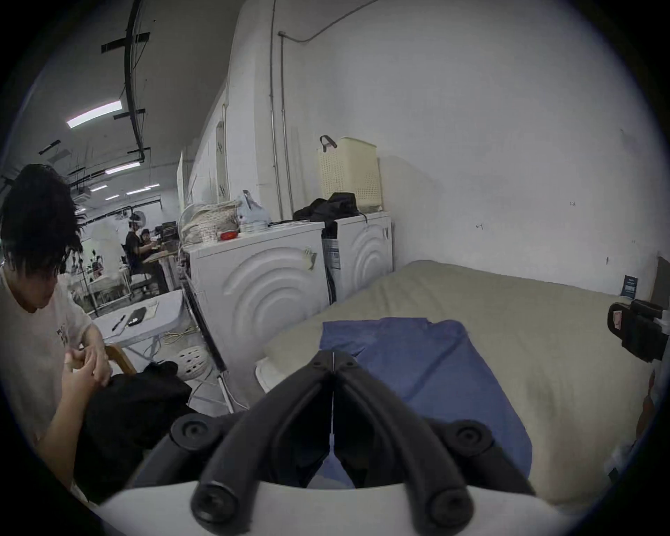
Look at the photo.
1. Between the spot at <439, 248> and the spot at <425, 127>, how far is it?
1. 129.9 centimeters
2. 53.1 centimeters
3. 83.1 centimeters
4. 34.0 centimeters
3.
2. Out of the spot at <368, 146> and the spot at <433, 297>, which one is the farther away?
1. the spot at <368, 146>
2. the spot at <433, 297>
1.
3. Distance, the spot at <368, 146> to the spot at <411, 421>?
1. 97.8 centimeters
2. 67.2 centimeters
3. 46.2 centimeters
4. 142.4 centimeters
4.
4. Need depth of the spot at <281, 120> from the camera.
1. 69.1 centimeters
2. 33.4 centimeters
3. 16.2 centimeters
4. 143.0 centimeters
4.
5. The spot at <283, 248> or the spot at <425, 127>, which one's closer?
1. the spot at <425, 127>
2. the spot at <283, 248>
2.
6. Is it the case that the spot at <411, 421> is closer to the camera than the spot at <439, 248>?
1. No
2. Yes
2.
